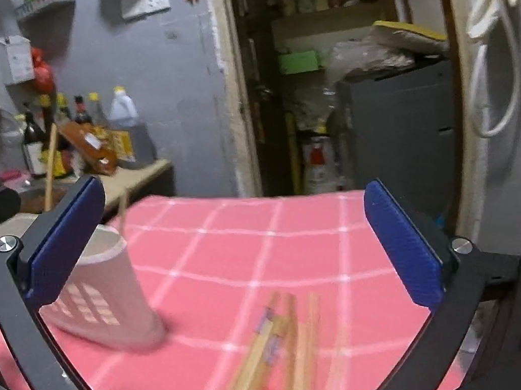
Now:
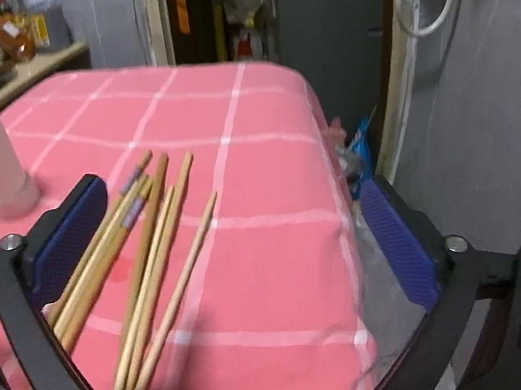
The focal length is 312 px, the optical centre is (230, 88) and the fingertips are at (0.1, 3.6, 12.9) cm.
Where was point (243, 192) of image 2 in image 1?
[370, 325]
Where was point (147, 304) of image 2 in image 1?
out of view
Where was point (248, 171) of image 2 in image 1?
[370, 305]
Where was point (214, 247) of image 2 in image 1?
[350, 373]
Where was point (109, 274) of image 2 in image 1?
out of view
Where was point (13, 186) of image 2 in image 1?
[143, 327]
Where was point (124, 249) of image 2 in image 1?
[270, 382]
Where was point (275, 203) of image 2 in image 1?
[398, 331]
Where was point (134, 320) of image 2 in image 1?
out of view
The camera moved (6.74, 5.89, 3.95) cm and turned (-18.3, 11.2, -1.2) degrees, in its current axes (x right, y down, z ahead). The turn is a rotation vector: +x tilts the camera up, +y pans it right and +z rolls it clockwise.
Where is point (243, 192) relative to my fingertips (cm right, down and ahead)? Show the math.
In image 1: (370, 325)
Lens distortion: too large to triangulate
Estimated depth ≈ 25.4 cm
Right of the camera ≈ 1.1 cm
Down from the camera ≈ 8.8 cm
From the fingertips = (right, down, depth) − fingertips = (1.1, 8.8, 25.4) − (0.1, 3.6, 12.9) = (1.0, 5.2, 12.5) cm
Between the fingers? no
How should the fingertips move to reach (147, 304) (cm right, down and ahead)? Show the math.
In image 1: out of view, so can't triangulate
Estimated depth ≈ 15.3 cm
Right of the camera ≈ -5.1 cm
Down from the camera ≈ 13.4 cm
From the fingertips = (right, down, depth) − fingertips = (-5.1, 13.4, 15.3) − (0.1, 3.6, 12.9) = (-5.2, 9.8, 2.4) cm
Between the fingers? no
